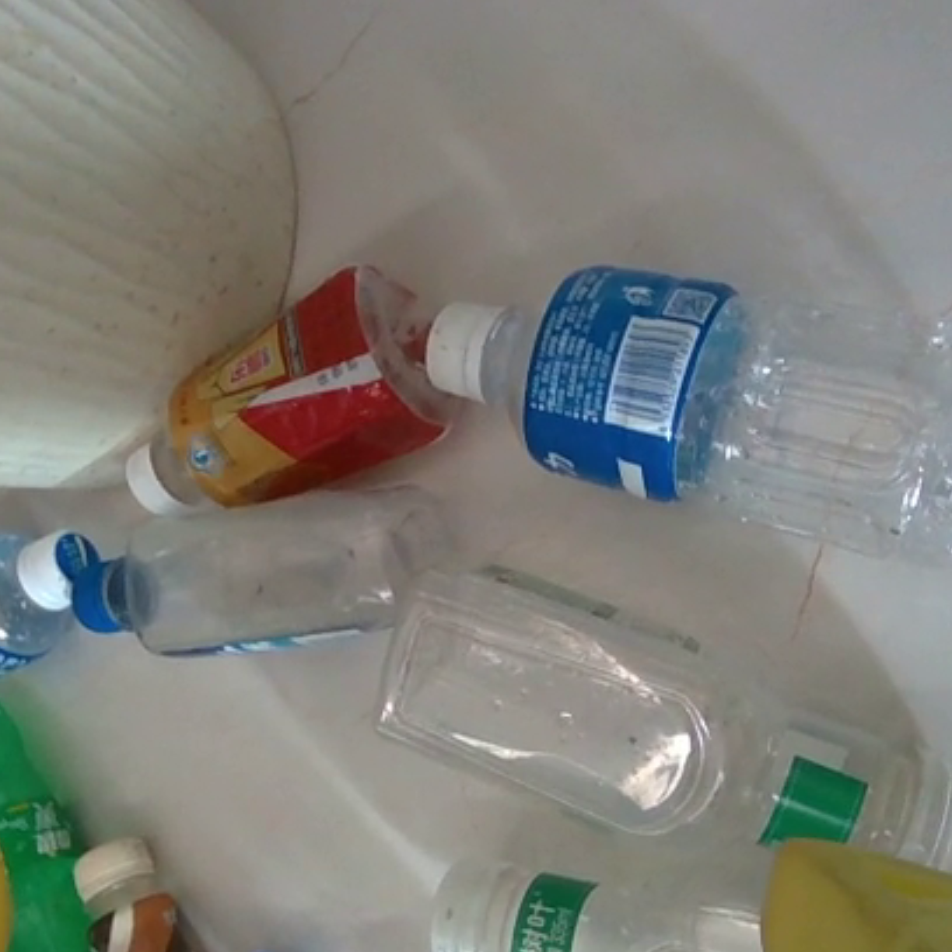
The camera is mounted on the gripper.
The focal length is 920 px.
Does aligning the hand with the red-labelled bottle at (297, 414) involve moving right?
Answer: no
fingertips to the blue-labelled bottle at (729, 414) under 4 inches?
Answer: no
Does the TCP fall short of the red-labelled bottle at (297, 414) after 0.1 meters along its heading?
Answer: yes
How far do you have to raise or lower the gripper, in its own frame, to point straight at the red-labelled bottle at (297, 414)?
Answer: down: 0.9 inches
